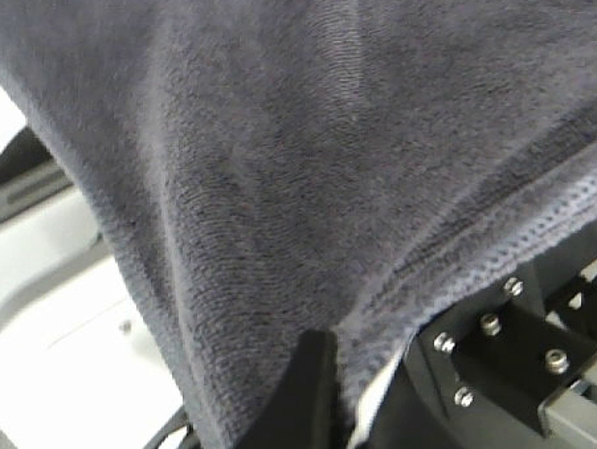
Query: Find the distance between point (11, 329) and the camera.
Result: It's 491 millimetres away.
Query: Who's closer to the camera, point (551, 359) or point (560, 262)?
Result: Pretty sure it's point (551, 359).
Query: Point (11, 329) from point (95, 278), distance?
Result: roughly 66 millimetres
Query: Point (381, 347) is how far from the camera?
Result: The camera is 99 millimetres from point (381, 347).
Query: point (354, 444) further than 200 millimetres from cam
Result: no
